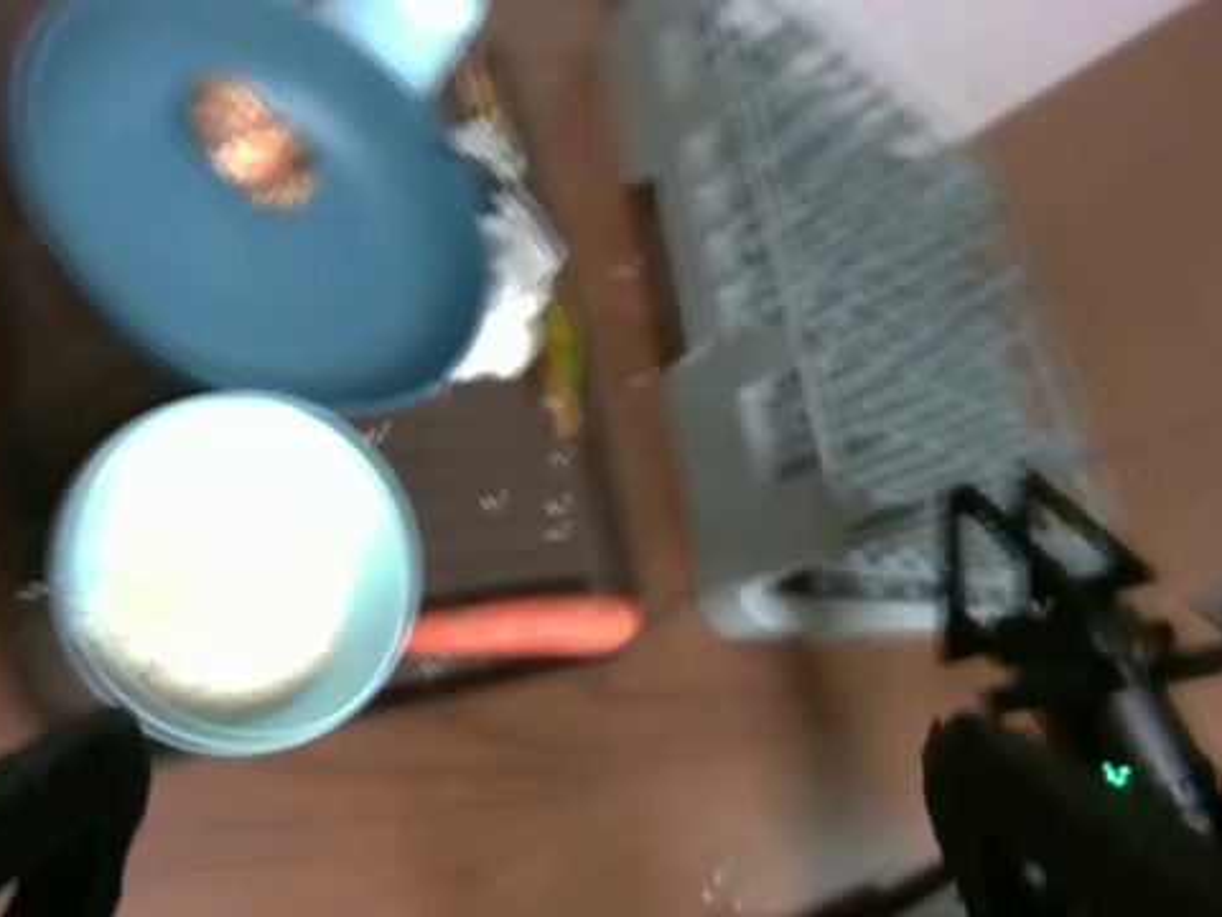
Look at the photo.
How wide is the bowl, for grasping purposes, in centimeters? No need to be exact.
around 12 centimetres
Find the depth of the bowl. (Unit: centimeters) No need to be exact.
around 30 centimetres
